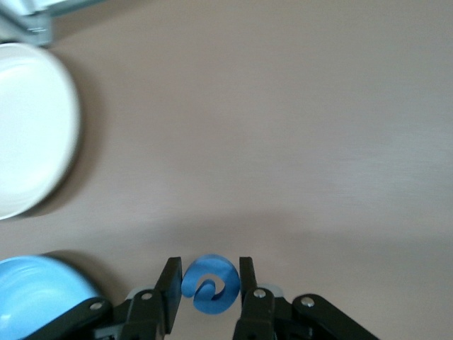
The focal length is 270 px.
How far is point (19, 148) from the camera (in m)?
0.306
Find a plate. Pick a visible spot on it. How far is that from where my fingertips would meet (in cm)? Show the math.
Where the fingertips would meet: at (209, 270), depth ≈ 16.4 cm
Plate: at (39, 112), depth ≈ 30.3 cm
Ahead = object depth - fingertip depth = 30.3 - 16.4 = 13.9 cm
Right of the fingertips ≈ -19.9 cm
Down from the fingertips ≈ -12.5 cm
Distance = √(ahead² + right² + down²) = √(13.9² + (-19.9)² + (-12.5)²) = 27.3 cm
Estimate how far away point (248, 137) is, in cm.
25.7
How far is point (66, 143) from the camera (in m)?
0.293
